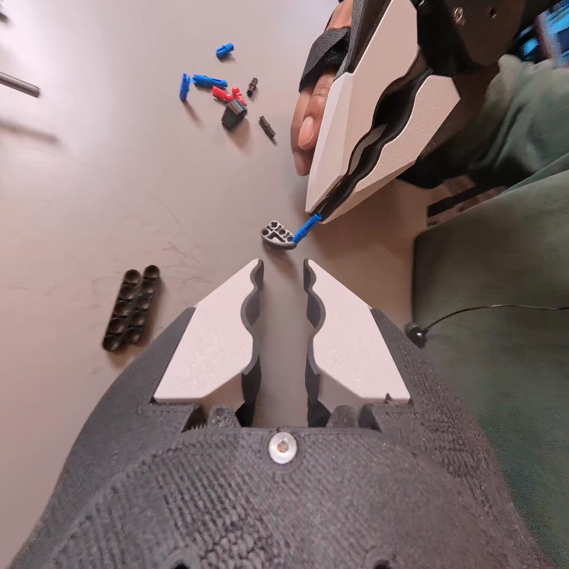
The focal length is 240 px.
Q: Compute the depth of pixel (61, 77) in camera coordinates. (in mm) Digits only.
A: 123
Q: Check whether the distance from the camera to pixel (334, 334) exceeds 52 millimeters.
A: yes
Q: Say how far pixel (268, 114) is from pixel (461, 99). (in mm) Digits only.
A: 133
